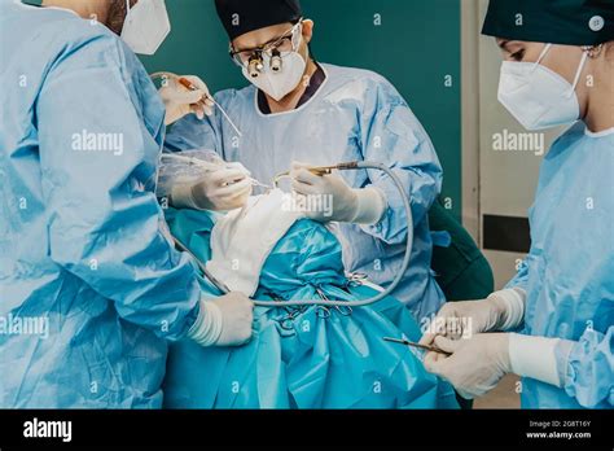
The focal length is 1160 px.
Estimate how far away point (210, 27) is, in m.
2.216
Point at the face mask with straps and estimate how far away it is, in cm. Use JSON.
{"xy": [539, 92], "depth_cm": 196.5}
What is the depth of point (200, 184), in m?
2.191
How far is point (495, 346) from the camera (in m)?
1.981
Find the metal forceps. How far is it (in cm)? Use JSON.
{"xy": [416, 345], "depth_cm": 203.9}
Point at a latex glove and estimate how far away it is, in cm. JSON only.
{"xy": [477, 316], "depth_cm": 210.5}
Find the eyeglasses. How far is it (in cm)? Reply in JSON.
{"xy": [270, 48], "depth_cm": 218.5}
